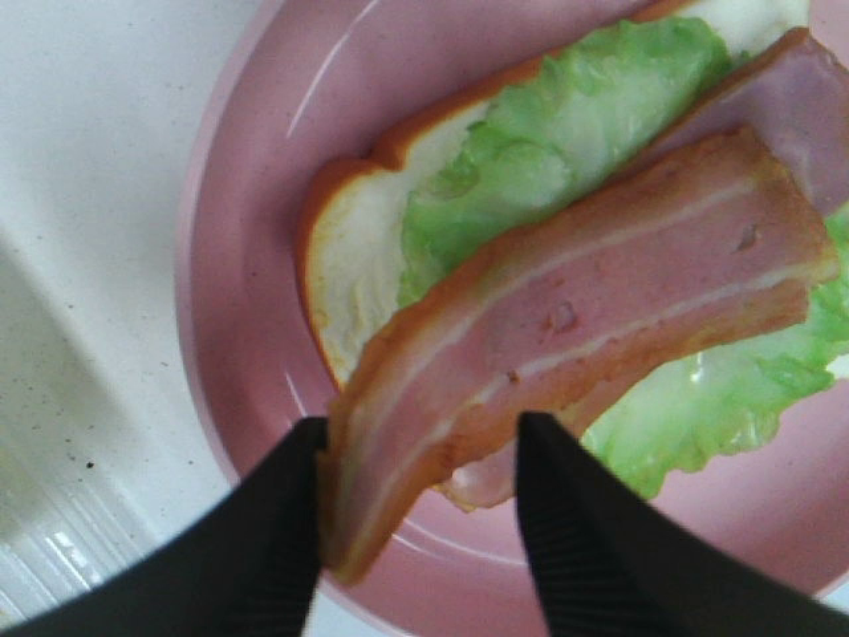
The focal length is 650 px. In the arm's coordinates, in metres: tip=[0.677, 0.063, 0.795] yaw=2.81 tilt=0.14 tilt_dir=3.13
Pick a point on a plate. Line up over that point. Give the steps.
Plate: pixel (323, 72)
Spot straight below the gripper: (421, 461)
Gap right in the image ≈ -0.016 m
Gap up in the image ≈ 0.068 m
Image right, in the arm's axes = (cos(yaw), sin(yaw)) = (cos(2.81), sin(2.81)) = (-0.946, 0.326)
Image up, in the arm's axes = (-sin(yaw), cos(yaw)) = (-0.326, -0.946)
Move = gap right × image right + gap up × image up = -0.016 × (-0.946, 0.326) + 0.068 × (-0.326, -0.946) = (-0.007, -0.070) m
Target = tip + move = (0.677, 0.063) + (-0.007, -0.070) = (0.670, -0.007) m
Length of the move = √((-0.007)² + (-0.070)²) = 0.070 m
Lined up before moving (within 0.02 m)? 0.070 ≥ 0.02, so no
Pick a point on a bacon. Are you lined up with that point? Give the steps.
Bacon: pixel (699, 252)
Spot straight below the gripper: (421, 461)
Gap right in the image ≈ 0.065 m
Gap up in the image ≈ 0.032 m
Image right, in the arm's axes = (cos(yaw), sin(yaw)) = (cos(2.81), sin(2.81)) = (-0.946, 0.326)
Image up, in the arm's axes = (-sin(yaw), cos(yaw)) = (-0.326, -0.946)
Move = gap right × image right + gap up × image up = 0.065 × (-0.946, 0.326) + 0.032 × (-0.326, -0.946) = (-0.072, -0.009) m
Target = tip + move = (0.677, 0.063) + (-0.072, -0.009) = (0.605, 0.054) m
Length of the move = √((-0.072)² + (-0.009)²) = 0.073 m
Lined up (within 0.02 m)? 0.073 ≥ 0.02, so no
